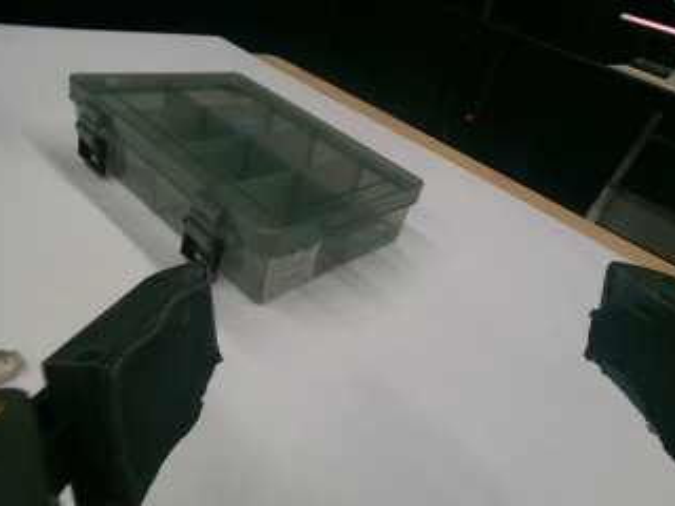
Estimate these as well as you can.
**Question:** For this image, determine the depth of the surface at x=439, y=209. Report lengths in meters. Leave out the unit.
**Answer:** 0.376

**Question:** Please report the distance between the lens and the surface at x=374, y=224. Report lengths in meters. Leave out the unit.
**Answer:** 0.272

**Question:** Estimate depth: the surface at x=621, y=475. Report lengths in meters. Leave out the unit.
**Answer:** 0.200

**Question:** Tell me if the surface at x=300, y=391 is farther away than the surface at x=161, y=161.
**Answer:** No.

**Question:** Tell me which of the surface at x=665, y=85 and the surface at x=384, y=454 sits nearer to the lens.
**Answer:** surface at x=384, y=454

